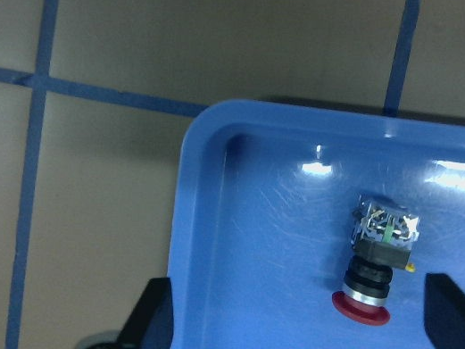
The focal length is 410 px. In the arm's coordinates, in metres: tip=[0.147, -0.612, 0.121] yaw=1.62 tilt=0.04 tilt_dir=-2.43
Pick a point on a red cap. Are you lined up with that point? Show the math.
Red cap: at (370, 315)
Going straight down, the gripper lands at: (286, 203)
Error right in the picture ≈ 0.052 m
Error up in the picture ≈ -0.066 m
Picture right, in the arm's axes = (cos(yaw), sin(yaw)) = (cos(1.62), sin(1.62)) = (-0.049, 0.999)
Picture up, in the arm's axes = (-sin(yaw), cos(yaw)) = (-0.999, -0.049)
Move = error right × picture right + error up × picture up = 0.052 × (-0.049, 0.999) + (-0.066) × (-0.999, -0.049) = (0.063, 0.055) m
Target = tip + move = (0.147, -0.612) + (0.063, 0.055) = (0.210, -0.557) m
Length of the move = √(0.063² + 0.055²) = 0.084 m
Lined up (within 0.02 m)? 0.084 ≥ 0.02, so no
